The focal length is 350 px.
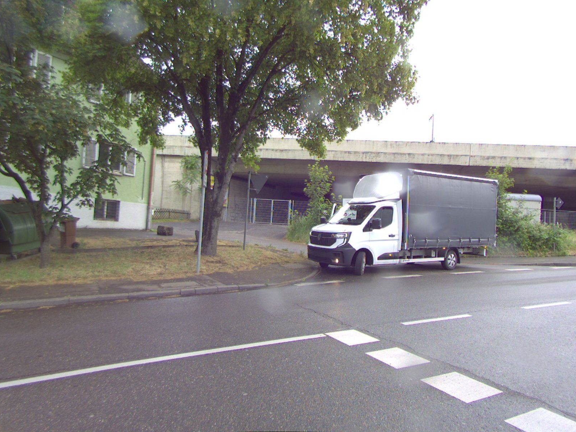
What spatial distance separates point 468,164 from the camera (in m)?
30.3

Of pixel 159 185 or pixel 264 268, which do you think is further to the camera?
pixel 159 185

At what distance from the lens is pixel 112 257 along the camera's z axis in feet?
32.7

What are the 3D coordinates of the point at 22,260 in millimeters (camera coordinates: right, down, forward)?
(-6664, 1063, 8740)

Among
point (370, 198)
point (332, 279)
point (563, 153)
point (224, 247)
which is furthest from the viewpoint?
point (563, 153)

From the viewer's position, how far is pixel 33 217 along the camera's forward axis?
338 inches

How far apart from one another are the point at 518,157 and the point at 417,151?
25.4 ft

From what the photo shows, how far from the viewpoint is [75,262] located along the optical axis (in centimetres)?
923

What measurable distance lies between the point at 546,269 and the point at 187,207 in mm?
26727

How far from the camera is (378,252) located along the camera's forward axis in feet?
36.2

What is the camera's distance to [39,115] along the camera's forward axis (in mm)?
6207

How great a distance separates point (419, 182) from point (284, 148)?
20.0m

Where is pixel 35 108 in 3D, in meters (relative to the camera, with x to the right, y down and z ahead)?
(-4.58, -1.87, 6.34)

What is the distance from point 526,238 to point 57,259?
2056 cm

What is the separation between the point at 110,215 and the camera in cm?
1695

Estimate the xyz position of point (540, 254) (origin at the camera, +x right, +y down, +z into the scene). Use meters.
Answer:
(12.18, 1.79, 17.35)

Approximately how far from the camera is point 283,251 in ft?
44.6

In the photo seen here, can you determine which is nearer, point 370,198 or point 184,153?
point 370,198

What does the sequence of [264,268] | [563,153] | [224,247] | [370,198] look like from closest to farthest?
1. [264,268]
2. [370,198]
3. [224,247]
4. [563,153]

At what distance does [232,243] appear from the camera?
44.7 feet

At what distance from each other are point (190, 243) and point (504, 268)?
11.1 meters

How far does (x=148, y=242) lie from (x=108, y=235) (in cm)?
183

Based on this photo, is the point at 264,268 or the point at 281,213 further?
the point at 281,213
